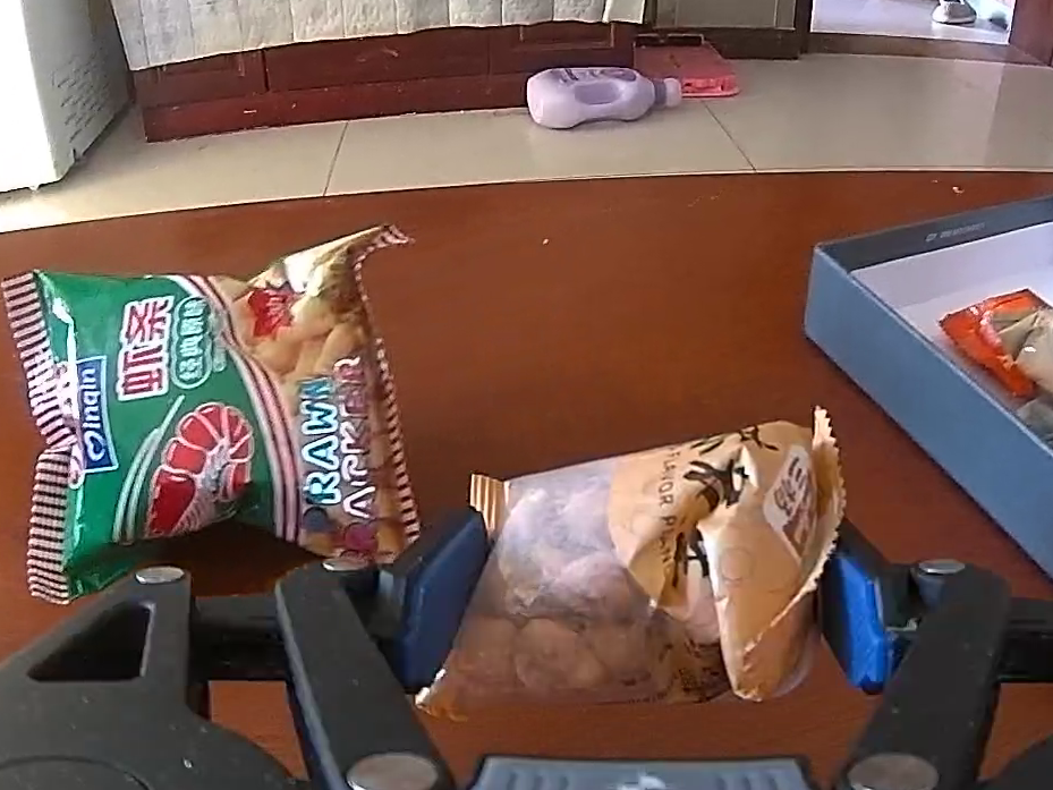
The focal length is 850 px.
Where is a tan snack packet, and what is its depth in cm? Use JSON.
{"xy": [648, 535], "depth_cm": 11.7}
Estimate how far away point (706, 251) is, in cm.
39.7
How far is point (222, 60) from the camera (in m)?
1.615
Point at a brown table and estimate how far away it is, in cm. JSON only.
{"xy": [603, 297], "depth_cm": 36.1}
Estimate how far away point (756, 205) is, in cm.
43.8
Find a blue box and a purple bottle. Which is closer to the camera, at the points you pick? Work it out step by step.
Blue box: pixel (932, 382), depth ≈ 27.0 cm
Purple bottle: pixel (597, 99), depth ≈ 167.6 cm
Comparison: 27.0 < 167.6
Closer: blue box
